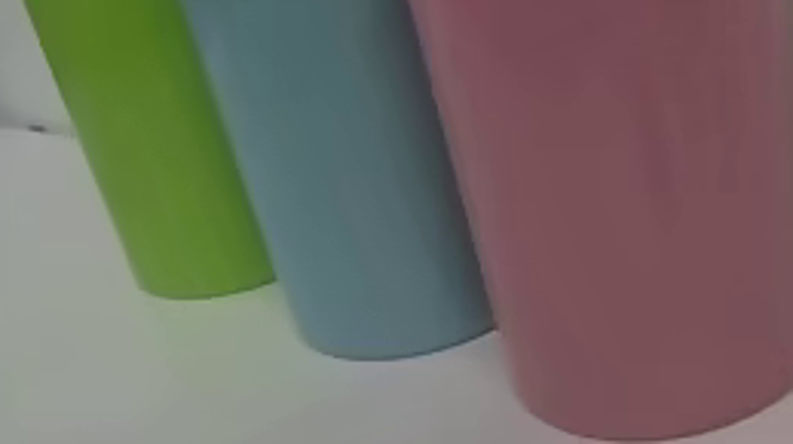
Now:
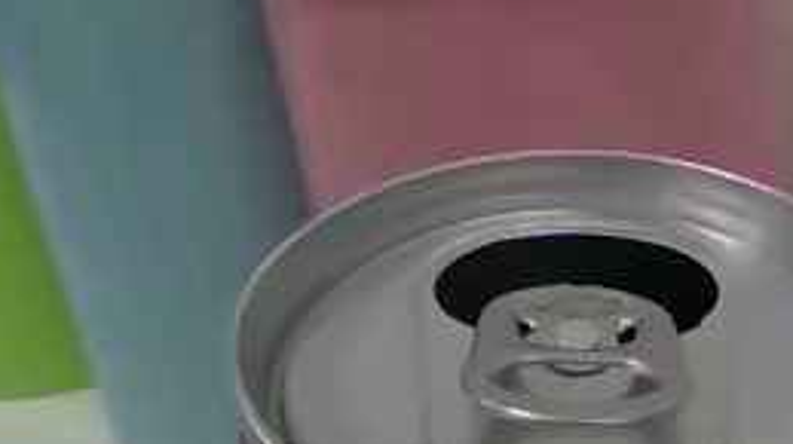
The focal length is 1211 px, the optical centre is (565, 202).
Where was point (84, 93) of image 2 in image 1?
[270, 50]
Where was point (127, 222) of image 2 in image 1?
[303, 145]
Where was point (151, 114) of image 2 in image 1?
[320, 63]
